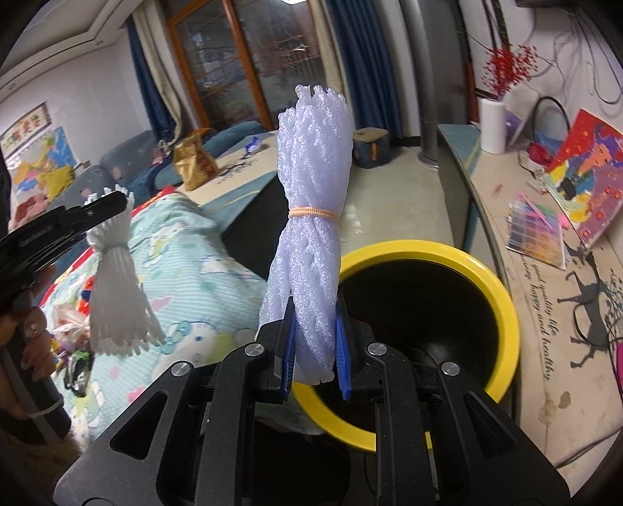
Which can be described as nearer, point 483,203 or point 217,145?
point 483,203

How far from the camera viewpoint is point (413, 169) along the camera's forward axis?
60.20 inches

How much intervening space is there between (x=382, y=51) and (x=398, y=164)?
0.92m

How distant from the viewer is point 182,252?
339mm

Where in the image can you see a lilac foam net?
(314, 221)

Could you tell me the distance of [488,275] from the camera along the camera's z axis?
235 mm

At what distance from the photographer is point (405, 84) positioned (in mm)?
1484

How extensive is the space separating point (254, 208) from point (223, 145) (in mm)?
1284

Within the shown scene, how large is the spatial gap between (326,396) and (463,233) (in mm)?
666

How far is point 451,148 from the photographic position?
71.3 centimetres

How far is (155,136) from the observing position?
7.047 feet

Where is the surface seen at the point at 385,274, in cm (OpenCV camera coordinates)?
(10.7, 3.8, 33.7)

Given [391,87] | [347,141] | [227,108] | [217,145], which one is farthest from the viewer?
[227,108]

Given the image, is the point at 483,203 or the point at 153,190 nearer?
the point at 483,203

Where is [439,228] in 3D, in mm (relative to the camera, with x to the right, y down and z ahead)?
(621, -94, 1046)

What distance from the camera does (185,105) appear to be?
2165 millimetres

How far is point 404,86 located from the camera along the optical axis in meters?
1.50

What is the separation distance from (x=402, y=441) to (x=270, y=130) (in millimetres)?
2639
